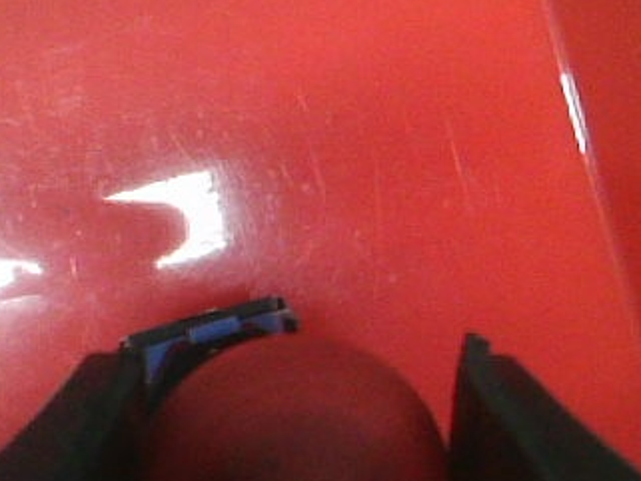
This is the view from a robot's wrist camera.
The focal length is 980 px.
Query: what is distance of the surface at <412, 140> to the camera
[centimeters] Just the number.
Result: 20.8
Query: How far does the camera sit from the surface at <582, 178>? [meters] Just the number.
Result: 0.216
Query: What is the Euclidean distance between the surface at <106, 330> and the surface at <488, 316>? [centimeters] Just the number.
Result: 8.0
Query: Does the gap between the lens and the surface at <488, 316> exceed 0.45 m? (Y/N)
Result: N
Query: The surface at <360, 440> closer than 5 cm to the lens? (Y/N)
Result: N
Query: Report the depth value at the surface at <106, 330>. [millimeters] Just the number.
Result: 194
